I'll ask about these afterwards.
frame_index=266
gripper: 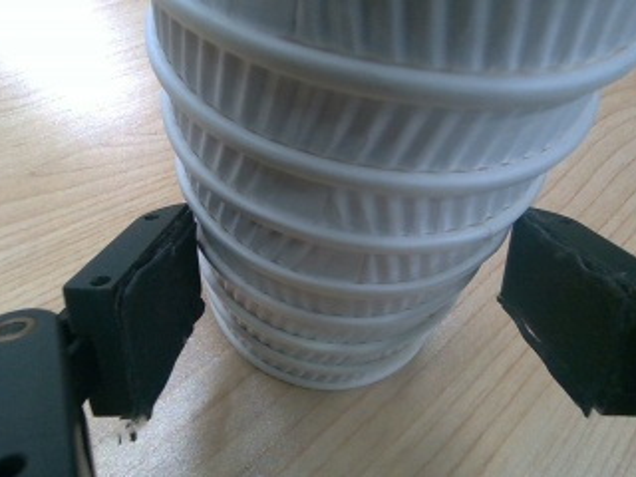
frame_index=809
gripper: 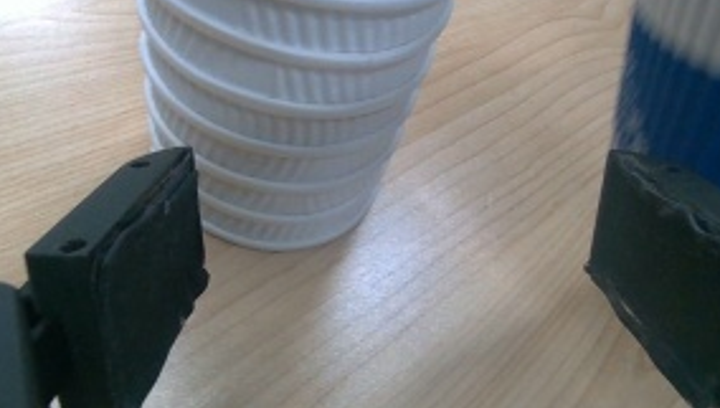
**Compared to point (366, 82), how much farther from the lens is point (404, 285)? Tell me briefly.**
Looks like 0.051m.

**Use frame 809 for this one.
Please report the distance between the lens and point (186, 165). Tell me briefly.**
Estimated at 0.096m.

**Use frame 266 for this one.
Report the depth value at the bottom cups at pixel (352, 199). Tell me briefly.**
Estimated at 0.056m.

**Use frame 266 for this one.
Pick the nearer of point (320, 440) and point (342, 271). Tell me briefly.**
Going with point (342, 271).

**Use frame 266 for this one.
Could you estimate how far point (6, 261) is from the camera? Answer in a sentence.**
Point (6, 261) sits about 0.142m away.

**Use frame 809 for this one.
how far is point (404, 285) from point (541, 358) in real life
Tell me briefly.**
Around 0.047m, point to point.

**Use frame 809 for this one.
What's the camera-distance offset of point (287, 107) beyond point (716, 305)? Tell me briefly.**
Around 0.046m deeper.

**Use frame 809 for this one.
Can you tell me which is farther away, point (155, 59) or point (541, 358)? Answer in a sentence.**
The farther one is point (541, 358).

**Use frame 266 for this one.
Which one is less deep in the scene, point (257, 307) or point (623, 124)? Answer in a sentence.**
The closer one is point (257, 307).

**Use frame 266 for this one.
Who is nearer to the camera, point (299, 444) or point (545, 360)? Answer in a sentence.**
Point (545, 360) is in front.

